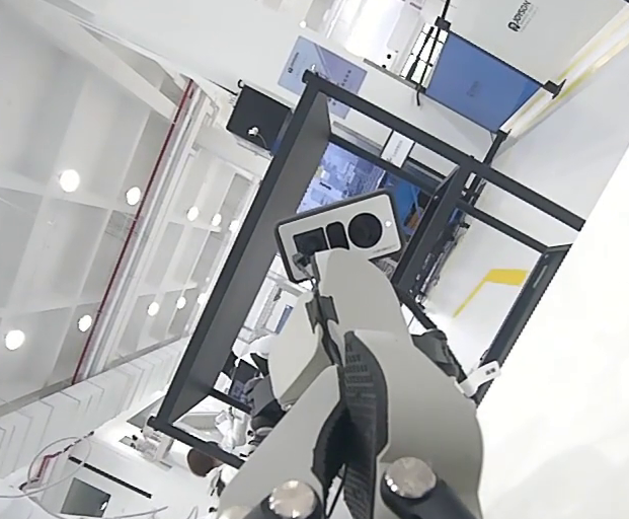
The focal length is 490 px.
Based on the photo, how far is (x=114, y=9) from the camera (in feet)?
8.692

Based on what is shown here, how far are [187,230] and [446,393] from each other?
5789mm

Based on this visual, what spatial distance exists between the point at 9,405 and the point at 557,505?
4980 mm

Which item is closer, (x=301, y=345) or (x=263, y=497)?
(x=263, y=497)

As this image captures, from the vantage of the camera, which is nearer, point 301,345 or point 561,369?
point 301,345

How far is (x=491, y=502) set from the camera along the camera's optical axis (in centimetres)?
45.6

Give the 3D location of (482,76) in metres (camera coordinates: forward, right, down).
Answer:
(4.286, 1.414, -1.542)

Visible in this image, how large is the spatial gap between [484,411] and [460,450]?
1.869 ft

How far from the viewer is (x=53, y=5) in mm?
2883

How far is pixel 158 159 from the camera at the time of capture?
16.002 feet

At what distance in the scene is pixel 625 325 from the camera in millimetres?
409

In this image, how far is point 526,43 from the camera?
3707 mm

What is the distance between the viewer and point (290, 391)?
0.160 m

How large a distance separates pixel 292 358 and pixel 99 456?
5.242 metres

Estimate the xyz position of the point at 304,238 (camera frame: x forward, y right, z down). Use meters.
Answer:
(0.269, -0.007, -0.009)

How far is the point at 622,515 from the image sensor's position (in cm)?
29.1

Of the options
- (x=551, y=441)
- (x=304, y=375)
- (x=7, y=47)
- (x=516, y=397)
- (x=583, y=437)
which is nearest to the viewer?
(x=304, y=375)

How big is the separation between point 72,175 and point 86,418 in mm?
2338

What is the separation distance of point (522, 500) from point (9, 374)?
4.807 metres

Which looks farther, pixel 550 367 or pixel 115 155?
pixel 115 155

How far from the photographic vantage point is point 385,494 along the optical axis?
7.6cm

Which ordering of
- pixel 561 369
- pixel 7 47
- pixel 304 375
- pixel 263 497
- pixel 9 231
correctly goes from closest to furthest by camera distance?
pixel 263 497 → pixel 304 375 → pixel 561 369 → pixel 7 47 → pixel 9 231

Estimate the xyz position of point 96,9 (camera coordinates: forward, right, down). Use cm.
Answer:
(265.8, -108.2, -121.6)
